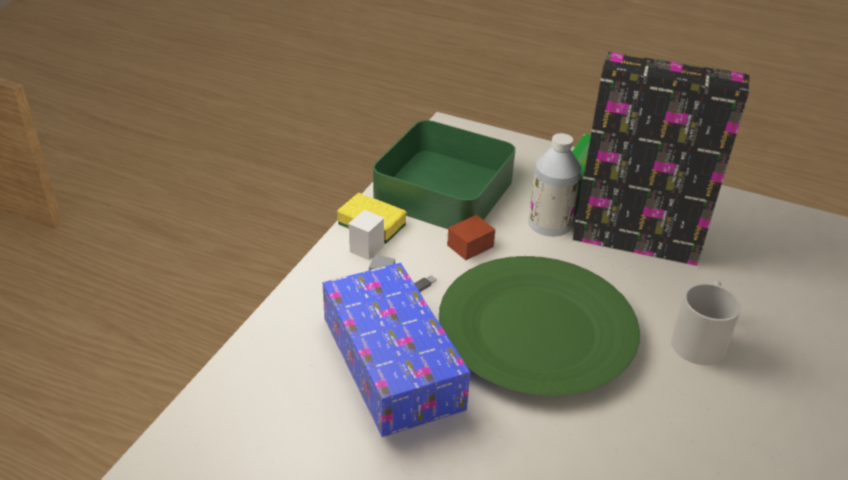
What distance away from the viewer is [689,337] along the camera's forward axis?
1098 mm

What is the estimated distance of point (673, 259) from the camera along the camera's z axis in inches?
50.30

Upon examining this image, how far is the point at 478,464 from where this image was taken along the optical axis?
3.214ft

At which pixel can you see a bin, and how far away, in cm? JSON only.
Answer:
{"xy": [444, 171], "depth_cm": 144.6}

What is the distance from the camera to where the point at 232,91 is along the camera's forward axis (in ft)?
10.37

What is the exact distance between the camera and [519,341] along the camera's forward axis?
113.2cm

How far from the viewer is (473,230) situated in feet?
4.16

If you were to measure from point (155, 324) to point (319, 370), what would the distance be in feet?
4.06

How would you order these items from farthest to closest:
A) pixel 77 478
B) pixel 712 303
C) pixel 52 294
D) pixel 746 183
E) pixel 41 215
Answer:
pixel 746 183, pixel 41 215, pixel 52 294, pixel 77 478, pixel 712 303

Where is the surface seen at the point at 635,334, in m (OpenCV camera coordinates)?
(0.278, 0.124, 1.127)

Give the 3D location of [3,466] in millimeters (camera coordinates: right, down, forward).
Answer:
(-903, 487, 1839)

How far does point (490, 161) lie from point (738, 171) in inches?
66.06

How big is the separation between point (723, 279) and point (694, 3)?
303.6 cm

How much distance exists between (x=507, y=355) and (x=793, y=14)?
338.9cm

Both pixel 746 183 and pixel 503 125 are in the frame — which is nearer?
pixel 746 183

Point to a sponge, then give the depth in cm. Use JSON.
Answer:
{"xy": [374, 207], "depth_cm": 131.7}

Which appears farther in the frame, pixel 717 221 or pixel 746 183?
pixel 746 183

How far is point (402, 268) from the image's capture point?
3.749 feet

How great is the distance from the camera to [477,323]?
1155 millimetres
